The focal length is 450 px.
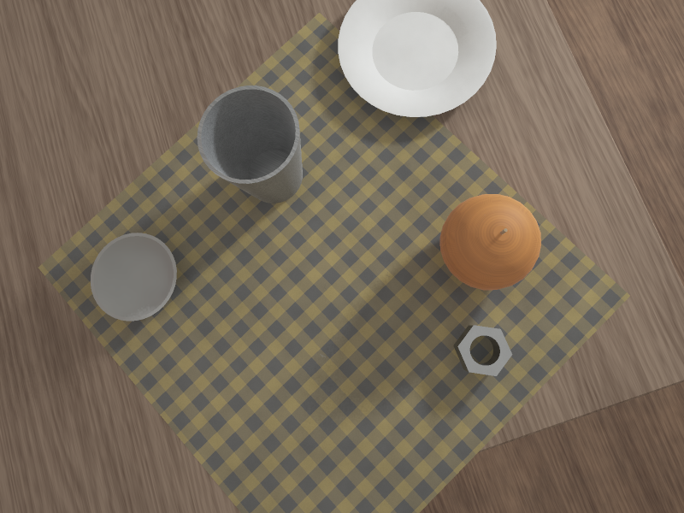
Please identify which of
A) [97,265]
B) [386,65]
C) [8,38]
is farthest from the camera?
[8,38]

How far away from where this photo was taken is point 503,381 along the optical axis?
386mm

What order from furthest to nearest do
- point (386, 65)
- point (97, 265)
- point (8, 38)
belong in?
point (8, 38)
point (386, 65)
point (97, 265)

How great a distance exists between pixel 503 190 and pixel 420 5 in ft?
0.651

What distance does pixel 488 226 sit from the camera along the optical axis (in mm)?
336

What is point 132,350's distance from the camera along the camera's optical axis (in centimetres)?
41.0

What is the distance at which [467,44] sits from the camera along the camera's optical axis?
42.8cm

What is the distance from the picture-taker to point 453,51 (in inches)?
17.01

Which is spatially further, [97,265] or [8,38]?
[8,38]

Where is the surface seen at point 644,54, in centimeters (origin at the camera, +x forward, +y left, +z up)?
(109.1, -73.1, 48.9)

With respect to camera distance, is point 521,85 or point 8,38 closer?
point 521,85

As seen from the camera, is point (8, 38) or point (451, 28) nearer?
point (451, 28)

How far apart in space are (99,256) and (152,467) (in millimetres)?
191

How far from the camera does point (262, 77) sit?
444mm

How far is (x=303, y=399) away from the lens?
1.292 ft

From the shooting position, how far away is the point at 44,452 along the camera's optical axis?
400 millimetres

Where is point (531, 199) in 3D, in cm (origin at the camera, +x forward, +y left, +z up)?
(41.0, -17.2, 5.2)

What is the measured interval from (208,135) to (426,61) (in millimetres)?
223

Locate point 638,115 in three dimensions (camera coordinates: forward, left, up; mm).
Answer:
(1069, -701, 333)

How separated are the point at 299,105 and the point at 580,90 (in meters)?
0.265

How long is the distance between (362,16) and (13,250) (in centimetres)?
40.3

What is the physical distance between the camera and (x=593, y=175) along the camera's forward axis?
1.344 feet

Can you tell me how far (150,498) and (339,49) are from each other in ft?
1.435
